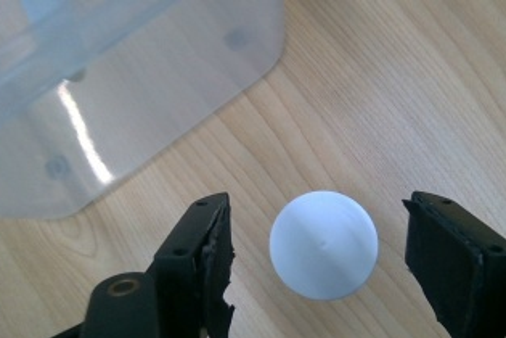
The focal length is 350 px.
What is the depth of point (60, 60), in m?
0.093
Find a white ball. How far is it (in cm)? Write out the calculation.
Position in the image: (325, 237)
Edges: (323, 192), (323, 300)
Apparent size = 300 - 192 = 108 px
Physical size ≈ 3.9 cm
Depth = focal length · physical size / apparent size = 350 · 3.9 / 108 = 12.6 cm
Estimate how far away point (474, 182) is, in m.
0.183
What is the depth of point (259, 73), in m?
0.185
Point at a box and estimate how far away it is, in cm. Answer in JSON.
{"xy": [89, 78], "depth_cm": 11.2}
